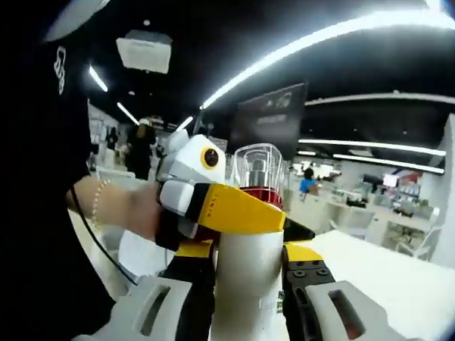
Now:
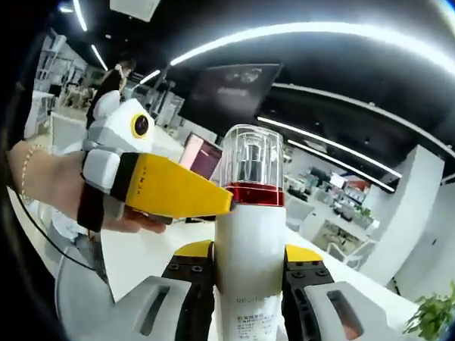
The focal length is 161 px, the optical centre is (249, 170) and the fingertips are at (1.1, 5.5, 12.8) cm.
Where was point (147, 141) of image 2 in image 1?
[218, 171]
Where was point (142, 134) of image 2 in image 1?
[213, 165]
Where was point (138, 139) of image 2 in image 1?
[209, 170]
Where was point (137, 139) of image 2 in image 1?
[208, 170]
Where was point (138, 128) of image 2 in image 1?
[208, 160]
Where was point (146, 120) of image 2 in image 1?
[215, 153]
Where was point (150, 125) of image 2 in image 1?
[220, 156]
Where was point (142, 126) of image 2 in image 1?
[212, 158]
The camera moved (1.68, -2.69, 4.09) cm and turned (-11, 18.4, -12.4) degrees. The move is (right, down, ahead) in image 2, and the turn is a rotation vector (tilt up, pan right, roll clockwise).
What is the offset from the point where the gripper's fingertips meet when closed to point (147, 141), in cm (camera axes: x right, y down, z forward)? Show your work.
Same point in image 1: (218, 171)
Lens distortion: too large to triangulate
Depth ≈ 15.1 cm
Right of the camera ≈ -11.4 cm
Down from the camera ≈ -3.3 cm
From the fingertips = (right, down, depth) - fingertips = (-11.4, -3.3, 15.1) - (1.1, 5.5, 12.8) = (-12.5, -8.8, 2.3) cm
Between the fingers? no
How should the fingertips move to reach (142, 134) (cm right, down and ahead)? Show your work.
Same point in image 1: (213, 165)
Lens distortion: too large to triangulate
Depth ≈ 14.1 cm
Right of the camera ≈ -11.4 cm
Down from the camera ≈ -3.9 cm
From the fingertips = (right, down, depth) - fingertips = (-11.4, -3.9, 14.1) - (1.1, 5.5, 12.8) = (-12.5, -9.4, 1.3) cm
Between the fingers? no
